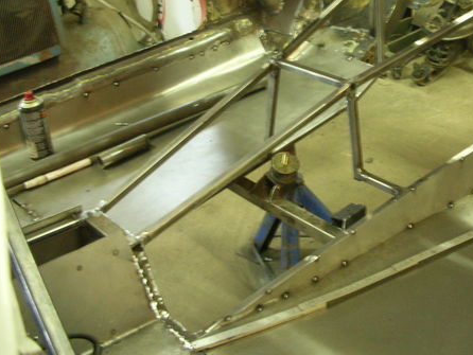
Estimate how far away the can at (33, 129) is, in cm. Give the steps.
Edges: (27, 91), (41, 159)
Real span ≈ 19.5 cm
Span in the image = √((41 − 27)² + (159 − 91)²) = 69 px
Focal length ≈ 690 px
Depth = focal length × real span / span in the image = 690 × 19.5 / 69 = 195.0 cm
